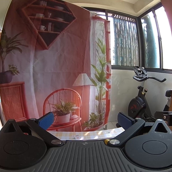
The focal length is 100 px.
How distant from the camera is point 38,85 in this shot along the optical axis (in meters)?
0.711

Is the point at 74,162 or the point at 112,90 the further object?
the point at 112,90

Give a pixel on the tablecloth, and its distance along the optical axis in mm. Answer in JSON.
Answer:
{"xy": [87, 133], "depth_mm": 704}

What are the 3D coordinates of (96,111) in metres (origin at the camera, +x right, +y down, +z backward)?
(0.130, 0.319, -1.193)

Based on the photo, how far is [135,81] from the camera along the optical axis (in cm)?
171.5

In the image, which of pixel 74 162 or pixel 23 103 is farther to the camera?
pixel 23 103

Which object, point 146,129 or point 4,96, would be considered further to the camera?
point 4,96

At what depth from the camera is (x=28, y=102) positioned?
664 millimetres

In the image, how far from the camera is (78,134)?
0.690 m

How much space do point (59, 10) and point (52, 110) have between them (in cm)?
93.0

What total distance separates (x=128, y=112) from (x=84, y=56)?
130.7 cm

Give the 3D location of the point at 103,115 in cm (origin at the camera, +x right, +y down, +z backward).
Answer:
(23.6, 39.5, -127.8)

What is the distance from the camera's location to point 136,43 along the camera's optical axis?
1773mm

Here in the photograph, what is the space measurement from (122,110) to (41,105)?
1.509 m

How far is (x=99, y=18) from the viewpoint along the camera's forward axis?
104.7cm

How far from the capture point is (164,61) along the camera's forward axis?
1224mm

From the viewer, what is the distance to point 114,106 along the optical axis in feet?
5.749

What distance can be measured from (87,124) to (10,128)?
3.726ft
